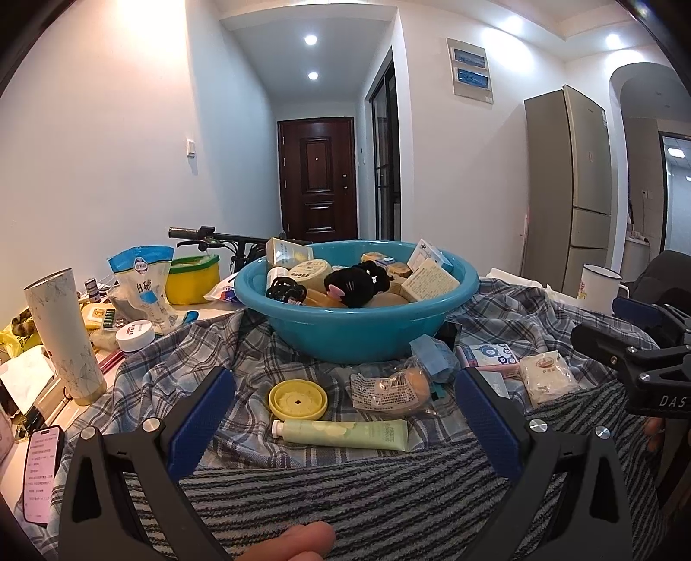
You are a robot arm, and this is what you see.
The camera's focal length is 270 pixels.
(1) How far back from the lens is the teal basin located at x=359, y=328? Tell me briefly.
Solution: Around 0.256 m.
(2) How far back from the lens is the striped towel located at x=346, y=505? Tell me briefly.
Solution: Around 0.109 m.
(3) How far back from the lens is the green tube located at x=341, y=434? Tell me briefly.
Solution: Around 0.198 m.
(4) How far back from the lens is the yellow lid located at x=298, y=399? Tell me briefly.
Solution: Around 0.250 m.
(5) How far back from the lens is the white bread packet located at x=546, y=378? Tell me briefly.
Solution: Around 0.223 m.
